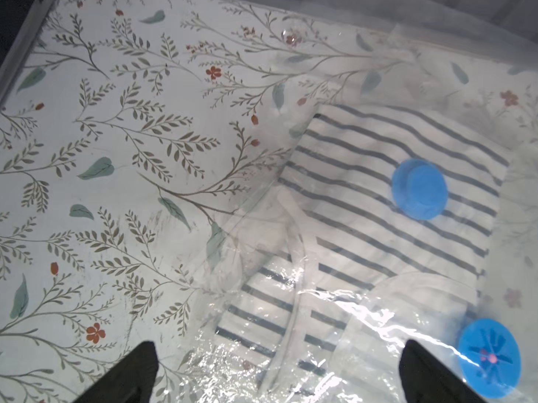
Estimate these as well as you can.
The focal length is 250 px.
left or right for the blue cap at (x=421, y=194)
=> Right
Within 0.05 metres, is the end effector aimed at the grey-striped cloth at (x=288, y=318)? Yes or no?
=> No
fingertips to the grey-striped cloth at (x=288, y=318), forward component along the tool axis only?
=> 8.7 centimetres
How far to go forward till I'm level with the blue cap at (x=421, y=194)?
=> 14.3 centimetres
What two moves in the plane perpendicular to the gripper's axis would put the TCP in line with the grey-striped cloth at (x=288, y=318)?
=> Right: 1.0 centimetres, down: 8.2 centimetres
